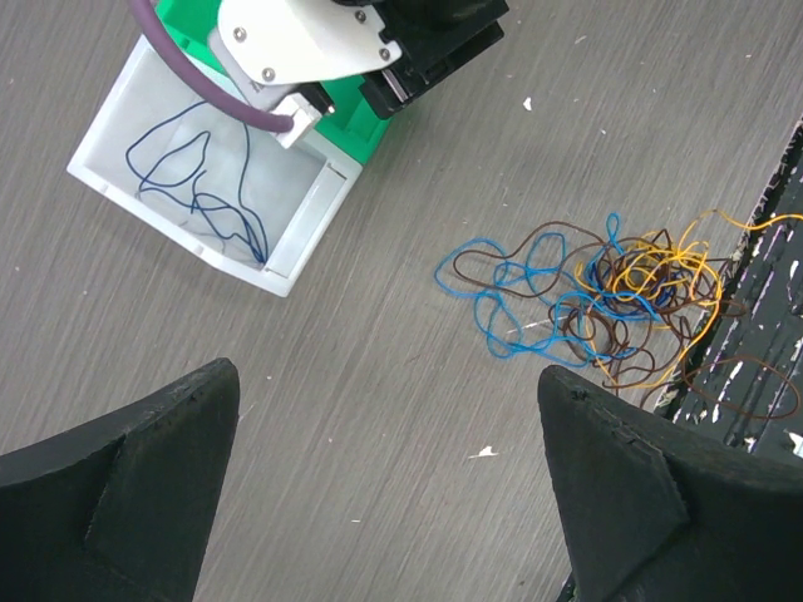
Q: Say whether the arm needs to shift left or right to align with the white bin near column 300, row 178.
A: left
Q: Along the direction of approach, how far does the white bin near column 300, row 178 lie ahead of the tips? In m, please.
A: 0.290
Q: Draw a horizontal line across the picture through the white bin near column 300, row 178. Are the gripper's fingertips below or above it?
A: below
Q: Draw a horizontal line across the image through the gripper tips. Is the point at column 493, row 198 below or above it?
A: above
